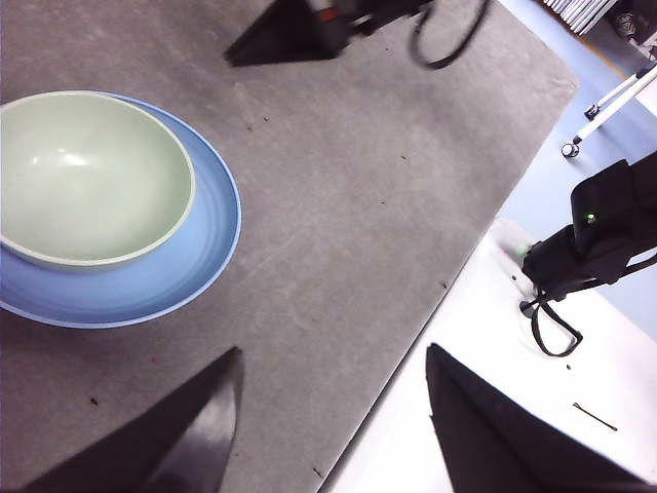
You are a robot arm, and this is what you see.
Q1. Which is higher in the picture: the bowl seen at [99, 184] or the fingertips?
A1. the bowl seen at [99, 184]

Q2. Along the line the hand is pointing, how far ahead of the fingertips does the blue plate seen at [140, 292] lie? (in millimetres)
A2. 168 millimetres

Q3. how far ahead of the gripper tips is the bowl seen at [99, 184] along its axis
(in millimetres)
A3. 221 millimetres

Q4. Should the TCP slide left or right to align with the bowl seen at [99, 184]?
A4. left

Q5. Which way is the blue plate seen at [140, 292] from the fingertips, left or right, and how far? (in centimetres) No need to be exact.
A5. 13 centimetres to the left

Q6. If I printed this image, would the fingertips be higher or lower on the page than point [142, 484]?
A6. higher

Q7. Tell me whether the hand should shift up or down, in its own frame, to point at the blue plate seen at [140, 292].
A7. down

